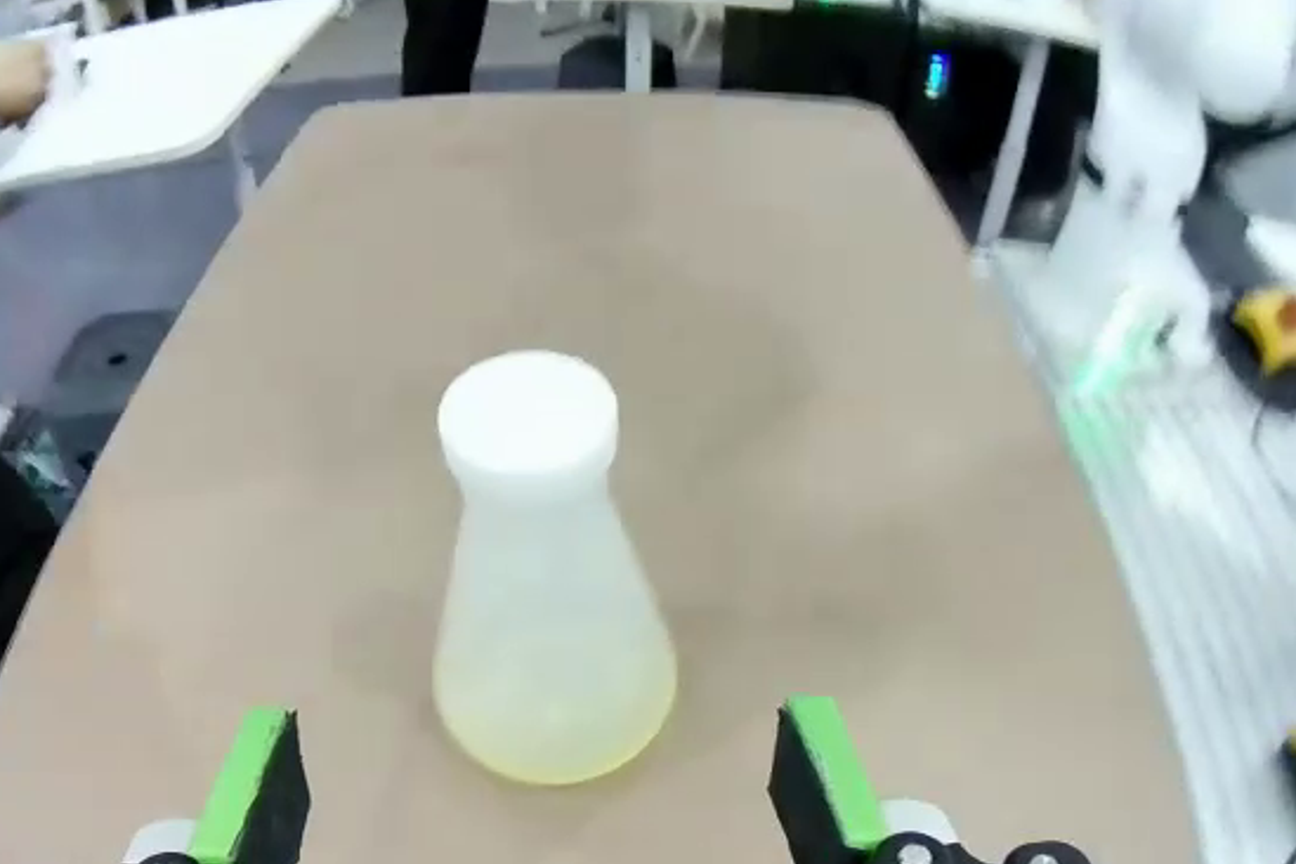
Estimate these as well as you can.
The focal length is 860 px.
For the white round cap @ (527, 416), the width is 5.0 centimetres.
Of the frosted white conical flask @ (553, 657) and the white round cap @ (527, 416), the one farther from the camera is the frosted white conical flask.
The white round cap @ (527, 416) and the frosted white conical flask @ (553, 657) sit about 8.7 centimetres from each other.
